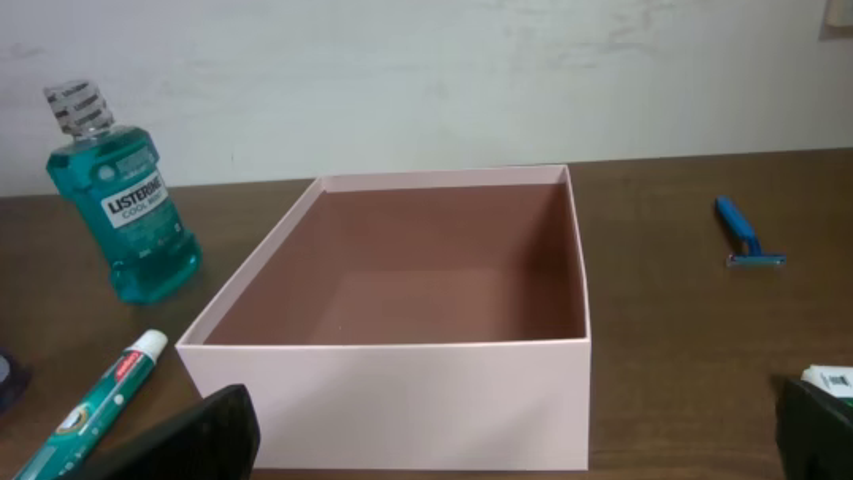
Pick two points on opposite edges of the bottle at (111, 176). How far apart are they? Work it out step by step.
Actual size: about 17.7 cm
Edges: (60, 85), (174, 289)
Apparent size = sqrt((174 - 60)^2 + (289 - 85)^2) = 234 px
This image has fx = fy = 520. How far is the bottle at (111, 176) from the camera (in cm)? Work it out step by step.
Distance from the camera = focal length * actual size / apparent size = 520 * 17.7 / 234 = 39.3 cm
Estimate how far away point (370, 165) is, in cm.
63.6
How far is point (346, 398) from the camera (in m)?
0.25
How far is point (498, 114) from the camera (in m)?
0.60
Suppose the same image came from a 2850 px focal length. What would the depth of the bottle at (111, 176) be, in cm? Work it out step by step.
Distance from the camera = focal length * actual size / apparent size = 2850 * 17.7 / 234 = 215.6 cm
